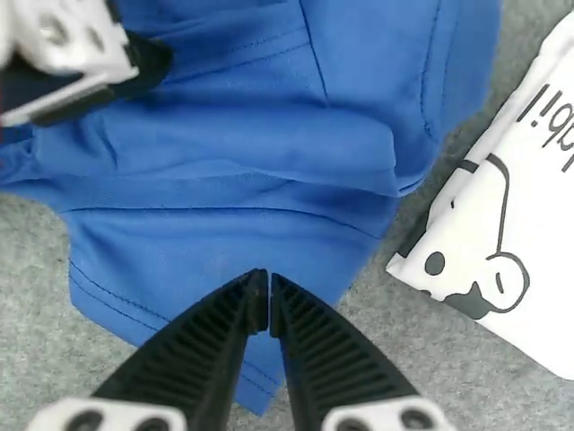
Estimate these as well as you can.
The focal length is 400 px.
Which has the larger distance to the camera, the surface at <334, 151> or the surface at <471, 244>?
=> the surface at <471, 244>
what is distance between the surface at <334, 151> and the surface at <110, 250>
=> 104 mm
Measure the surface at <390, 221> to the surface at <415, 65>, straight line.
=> 67 mm
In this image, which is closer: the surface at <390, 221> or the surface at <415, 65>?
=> the surface at <415, 65>
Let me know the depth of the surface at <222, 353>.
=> 95 mm
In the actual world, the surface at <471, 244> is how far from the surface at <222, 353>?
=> 134 mm
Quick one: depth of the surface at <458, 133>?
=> 191 mm
